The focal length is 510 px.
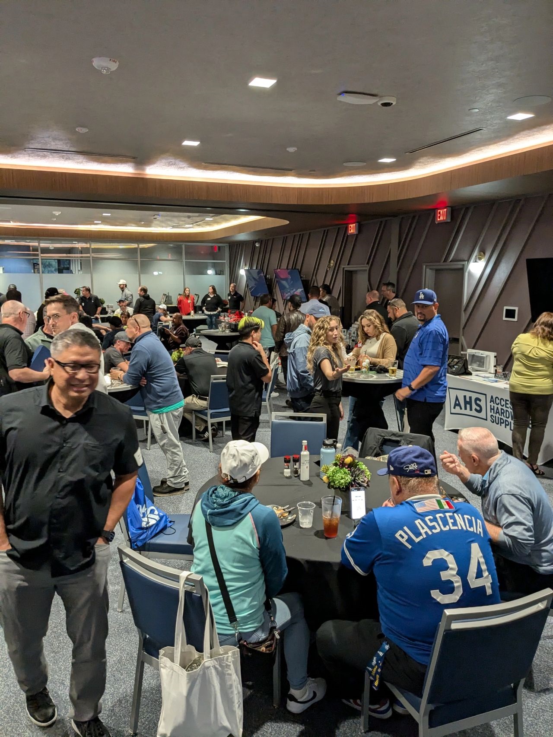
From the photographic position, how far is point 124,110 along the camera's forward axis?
4820 millimetres

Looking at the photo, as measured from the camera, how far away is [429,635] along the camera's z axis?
184 centimetres

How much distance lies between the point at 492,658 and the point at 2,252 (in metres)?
18.3

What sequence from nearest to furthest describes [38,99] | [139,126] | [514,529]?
[514,529]
[38,99]
[139,126]

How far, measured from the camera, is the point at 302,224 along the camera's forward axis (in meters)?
11.9

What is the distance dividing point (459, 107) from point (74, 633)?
5.09m

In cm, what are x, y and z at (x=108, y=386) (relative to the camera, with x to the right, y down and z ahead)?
(-171, 19, 519)

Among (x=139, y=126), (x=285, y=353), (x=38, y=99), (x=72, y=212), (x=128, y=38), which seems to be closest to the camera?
(x=128, y=38)

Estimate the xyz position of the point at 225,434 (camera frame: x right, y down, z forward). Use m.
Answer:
(-0.67, 0.86, 6.71)

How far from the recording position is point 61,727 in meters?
2.26

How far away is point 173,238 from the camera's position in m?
18.1

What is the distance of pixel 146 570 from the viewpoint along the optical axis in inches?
75.4

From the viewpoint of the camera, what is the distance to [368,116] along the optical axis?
5023mm

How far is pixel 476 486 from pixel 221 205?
7359mm

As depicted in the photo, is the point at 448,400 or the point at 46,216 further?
the point at 46,216

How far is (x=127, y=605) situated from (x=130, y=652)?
0.46 m

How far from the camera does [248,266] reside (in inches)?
715

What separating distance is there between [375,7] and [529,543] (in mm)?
2969

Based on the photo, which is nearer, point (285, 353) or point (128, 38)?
point (128, 38)

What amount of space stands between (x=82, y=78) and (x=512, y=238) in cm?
654

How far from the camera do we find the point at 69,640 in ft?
9.48

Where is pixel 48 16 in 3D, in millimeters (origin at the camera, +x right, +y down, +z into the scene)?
(-1343, -2072, 3010)
